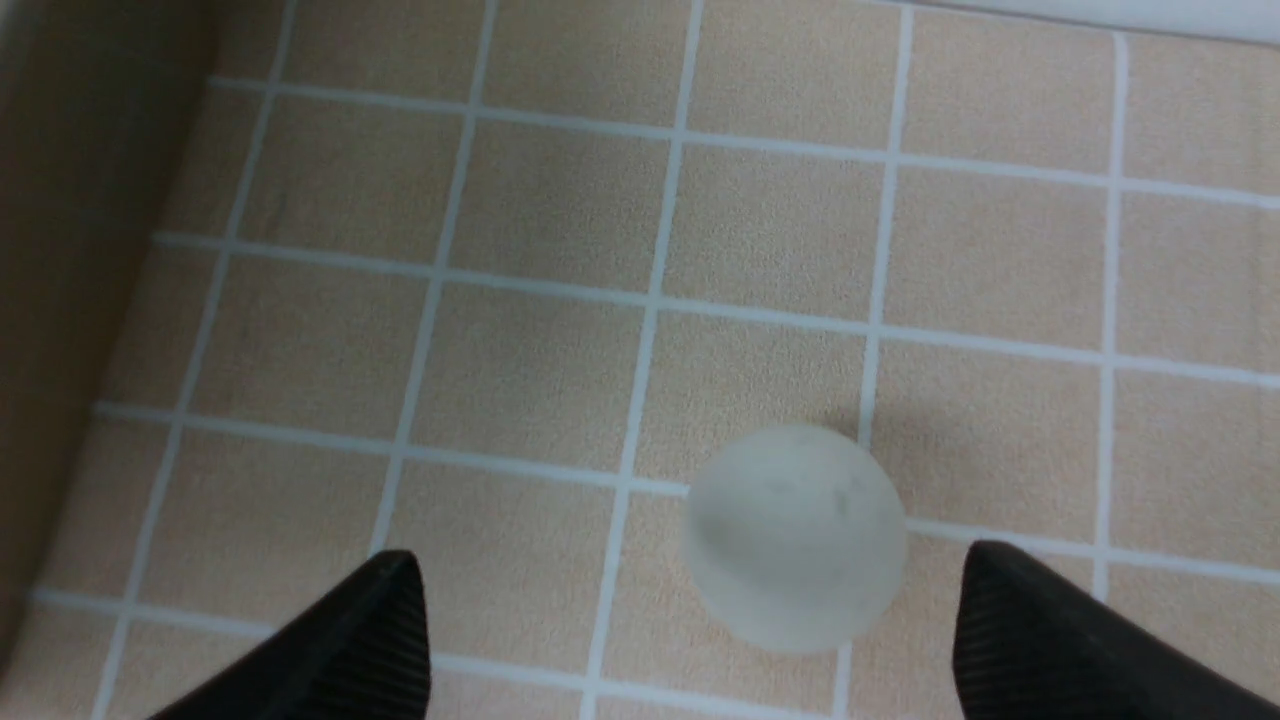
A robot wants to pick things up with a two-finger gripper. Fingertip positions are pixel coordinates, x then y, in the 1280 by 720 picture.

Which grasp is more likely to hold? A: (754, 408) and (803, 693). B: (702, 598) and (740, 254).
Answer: A

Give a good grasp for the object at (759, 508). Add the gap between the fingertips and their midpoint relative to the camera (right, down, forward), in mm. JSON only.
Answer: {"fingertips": [[701, 407], [872, 689]], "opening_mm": 62, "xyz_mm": [24, 32, 175]}

